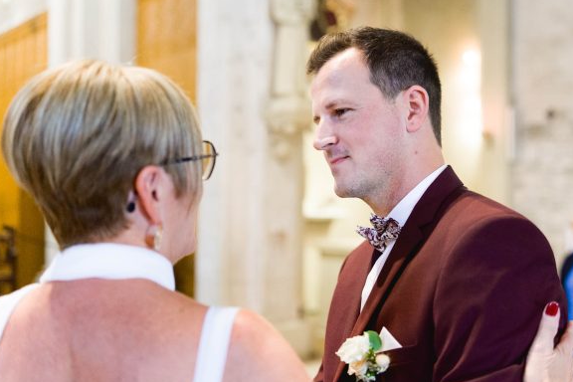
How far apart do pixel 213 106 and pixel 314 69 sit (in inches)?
193

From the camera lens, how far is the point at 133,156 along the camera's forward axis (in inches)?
42.2

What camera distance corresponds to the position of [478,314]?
4.35 ft

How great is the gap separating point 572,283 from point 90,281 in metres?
5.21

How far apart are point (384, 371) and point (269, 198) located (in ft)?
17.8

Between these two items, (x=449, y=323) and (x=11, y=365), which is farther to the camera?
(x=449, y=323)

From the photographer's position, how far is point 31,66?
263 inches

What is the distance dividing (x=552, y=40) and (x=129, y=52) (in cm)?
502

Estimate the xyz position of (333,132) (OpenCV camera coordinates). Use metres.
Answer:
(0.13, -0.16, 1.81)

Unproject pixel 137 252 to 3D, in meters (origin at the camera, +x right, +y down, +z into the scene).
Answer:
(-0.24, 0.10, 1.07)

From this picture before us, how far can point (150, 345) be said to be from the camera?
99 centimetres

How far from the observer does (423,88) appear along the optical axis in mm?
1811

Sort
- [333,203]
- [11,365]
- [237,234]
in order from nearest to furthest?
[11,365], [237,234], [333,203]

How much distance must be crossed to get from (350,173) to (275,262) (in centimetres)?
521

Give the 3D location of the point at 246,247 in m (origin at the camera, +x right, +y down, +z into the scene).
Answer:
(-0.42, 0.59, 6.71)

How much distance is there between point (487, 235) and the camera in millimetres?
1409

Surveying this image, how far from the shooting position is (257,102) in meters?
6.75

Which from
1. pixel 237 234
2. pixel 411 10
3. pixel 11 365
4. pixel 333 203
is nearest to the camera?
pixel 11 365

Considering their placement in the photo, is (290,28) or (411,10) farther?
(411,10)

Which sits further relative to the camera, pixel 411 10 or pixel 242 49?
pixel 411 10

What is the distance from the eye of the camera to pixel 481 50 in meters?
8.28

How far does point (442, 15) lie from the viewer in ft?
38.6

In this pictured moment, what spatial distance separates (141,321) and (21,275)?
218 inches
